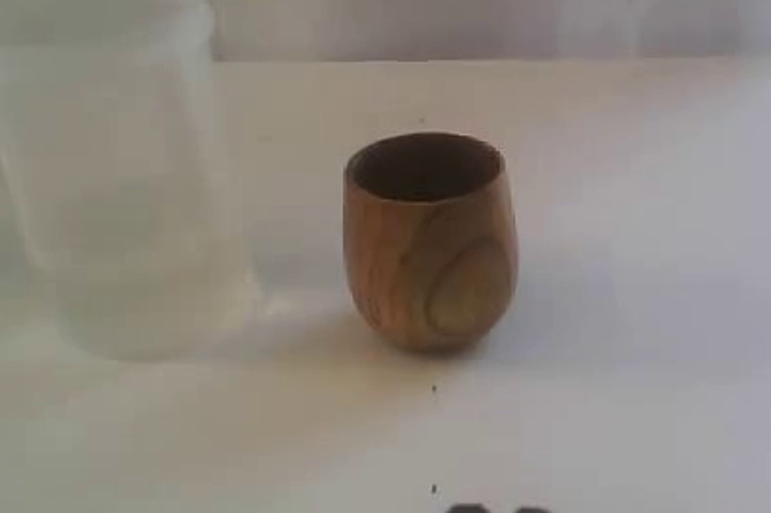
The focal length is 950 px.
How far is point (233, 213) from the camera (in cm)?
46.8
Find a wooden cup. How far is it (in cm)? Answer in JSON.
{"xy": [429, 241], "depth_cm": 41.2}
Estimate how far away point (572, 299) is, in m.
0.498
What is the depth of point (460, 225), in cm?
41.2
